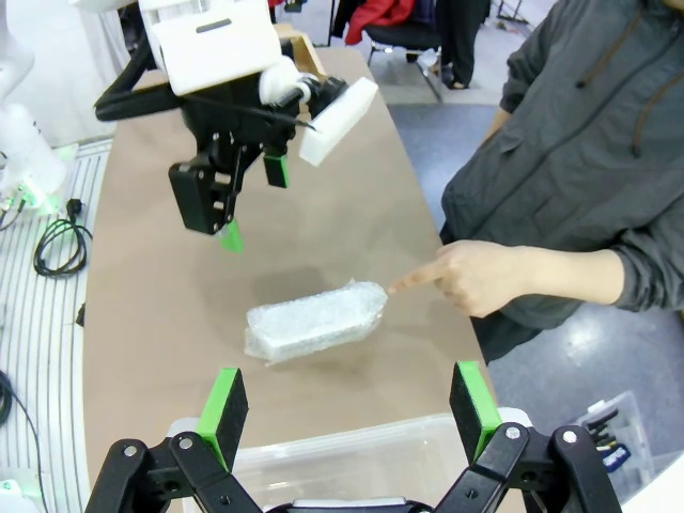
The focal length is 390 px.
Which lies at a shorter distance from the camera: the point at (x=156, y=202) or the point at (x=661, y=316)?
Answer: the point at (x=156, y=202)
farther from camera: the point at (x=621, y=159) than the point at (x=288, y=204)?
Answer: no
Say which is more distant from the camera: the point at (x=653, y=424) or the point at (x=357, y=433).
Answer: the point at (x=653, y=424)
